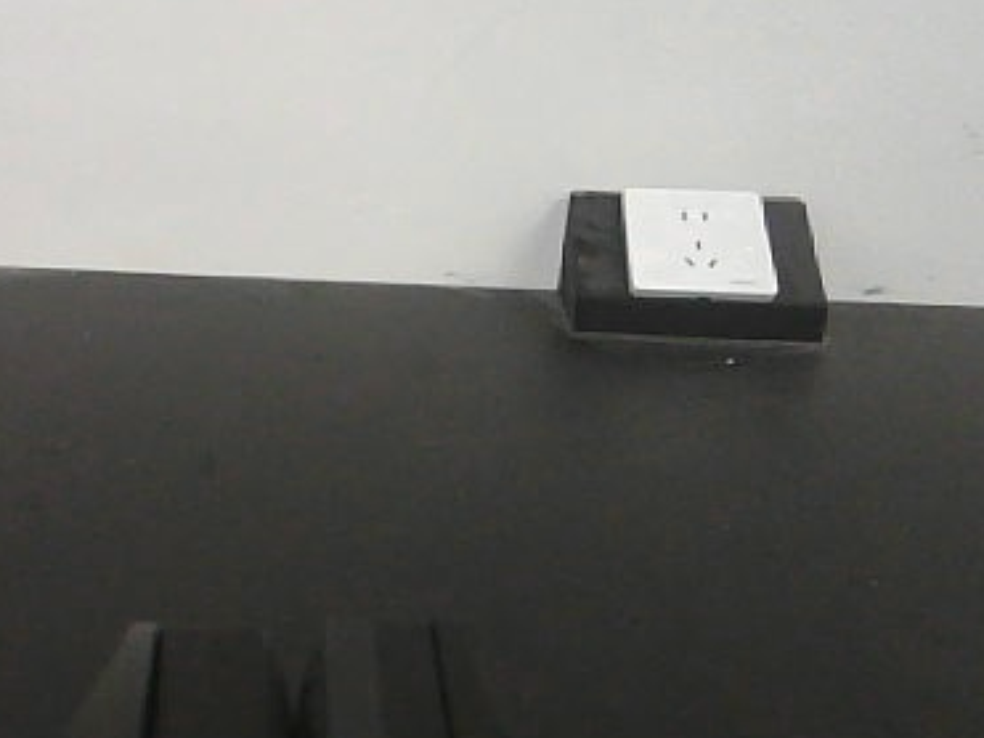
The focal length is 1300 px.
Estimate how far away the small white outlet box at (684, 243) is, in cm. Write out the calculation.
Real size ≈ 8.4 cm
Edges: (628, 241), (771, 247)
Size in pixels = √((771 − 628)² + (247 − 241)²) = 143 px
Depth = focal length × real size ÷ size in pixels = 1300 × 8.4 ÷ 143 = 76.4 cm
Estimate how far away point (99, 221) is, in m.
0.857
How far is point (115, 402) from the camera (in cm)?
65.9
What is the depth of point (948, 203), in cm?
82.6
